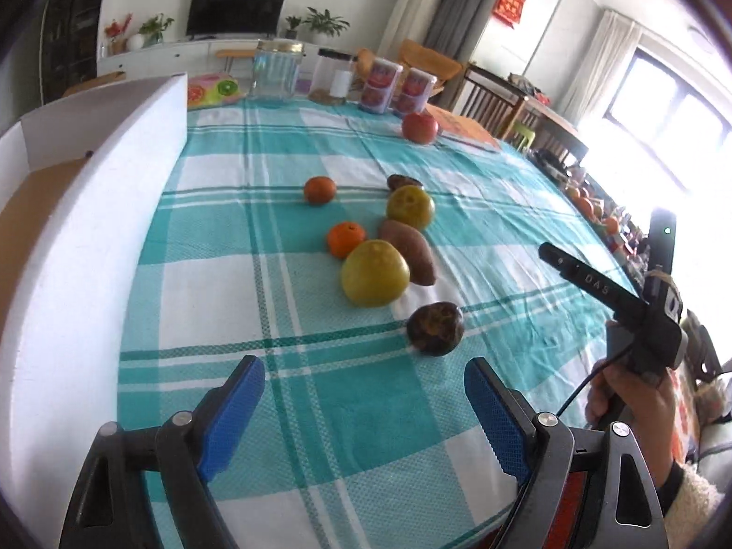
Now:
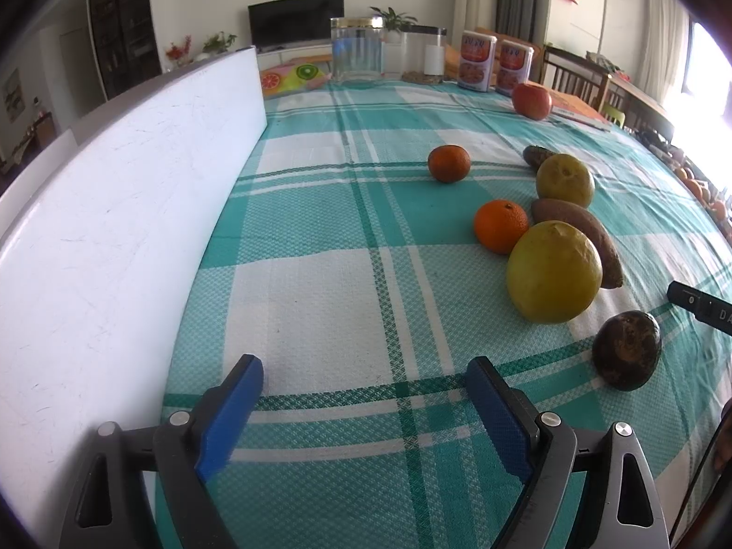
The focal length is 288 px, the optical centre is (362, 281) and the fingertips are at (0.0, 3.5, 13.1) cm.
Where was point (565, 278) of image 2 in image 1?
[374, 278]
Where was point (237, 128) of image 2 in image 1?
[163, 148]
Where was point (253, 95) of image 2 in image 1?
[179, 117]
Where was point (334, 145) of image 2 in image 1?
[237, 167]
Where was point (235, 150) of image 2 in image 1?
[161, 170]
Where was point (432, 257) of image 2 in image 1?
[294, 261]
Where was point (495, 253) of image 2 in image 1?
[339, 259]
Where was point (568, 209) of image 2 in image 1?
[400, 229]
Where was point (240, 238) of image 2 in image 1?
[166, 243]
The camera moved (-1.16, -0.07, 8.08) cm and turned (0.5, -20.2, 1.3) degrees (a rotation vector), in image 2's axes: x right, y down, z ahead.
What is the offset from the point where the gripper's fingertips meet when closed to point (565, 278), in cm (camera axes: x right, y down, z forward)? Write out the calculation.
In image 1: (374, 278)
Lens distortion: too large to triangulate
Depth ≈ 10.3 cm
Right of the camera ≈ 8.9 cm
Down from the camera ≈ -0.1 cm
From the fingertips = (right, down, depth) - fingertips = (8.9, -0.1, 10.3) - (0.0, 3.5, 13.1) = (8.9, -3.6, -2.8) cm
Would the fingertips close on that exact spot? no
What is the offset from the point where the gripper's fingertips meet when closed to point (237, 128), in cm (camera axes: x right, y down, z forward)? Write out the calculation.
In image 1: (163, 148)
Lens distortion: too large to triangulate
Depth ≈ 19.9 cm
Right of the camera ≈ -10.5 cm
Down from the camera ≈ -12.8 cm
From the fingertips = (right, down, depth) - fingertips = (-10.5, -12.8, 19.9) - (0.0, 3.5, 13.1) = (-10.5, -16.3, 6.8) cm
Would the fingertips close on that exact spot? no
